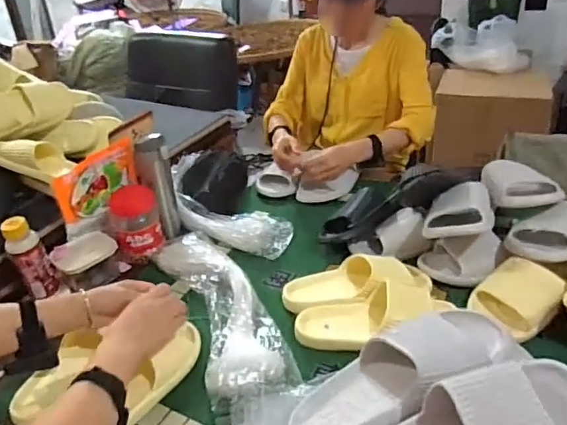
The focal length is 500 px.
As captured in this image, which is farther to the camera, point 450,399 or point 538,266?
point 538,266

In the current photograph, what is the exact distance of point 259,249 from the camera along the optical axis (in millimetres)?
961

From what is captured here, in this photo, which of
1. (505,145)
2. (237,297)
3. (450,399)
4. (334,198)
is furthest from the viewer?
(505,145)

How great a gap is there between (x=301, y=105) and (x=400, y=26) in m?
0.325

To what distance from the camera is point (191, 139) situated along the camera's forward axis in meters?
1.223

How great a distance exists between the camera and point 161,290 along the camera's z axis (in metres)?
0.727

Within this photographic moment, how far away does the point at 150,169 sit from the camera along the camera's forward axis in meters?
1.001

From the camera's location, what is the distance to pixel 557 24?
203.9 centimetres

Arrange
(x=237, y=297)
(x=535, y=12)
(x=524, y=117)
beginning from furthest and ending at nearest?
(x=535, y=12)
(x=524, y=117)
(x=237, y=297)

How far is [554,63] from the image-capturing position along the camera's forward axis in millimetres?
2109

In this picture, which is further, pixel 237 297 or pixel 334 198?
pixel 334 198

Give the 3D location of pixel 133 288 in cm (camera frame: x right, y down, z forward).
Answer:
(-22.8, 11.4, 75.9)

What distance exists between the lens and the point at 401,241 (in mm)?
896

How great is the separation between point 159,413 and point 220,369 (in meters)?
0.098

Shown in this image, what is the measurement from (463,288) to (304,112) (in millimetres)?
717

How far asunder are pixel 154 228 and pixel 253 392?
41.2 cm

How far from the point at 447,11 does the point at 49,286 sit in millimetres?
2039

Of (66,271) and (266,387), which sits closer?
(266,387)

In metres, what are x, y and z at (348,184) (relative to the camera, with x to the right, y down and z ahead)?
(0.148, -0.065, 1.148)

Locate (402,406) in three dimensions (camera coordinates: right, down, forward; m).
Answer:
(0.131, 0.214, 0.572)

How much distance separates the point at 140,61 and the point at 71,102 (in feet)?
2.099

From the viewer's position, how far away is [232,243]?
3.267 feet

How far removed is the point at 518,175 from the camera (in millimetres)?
825
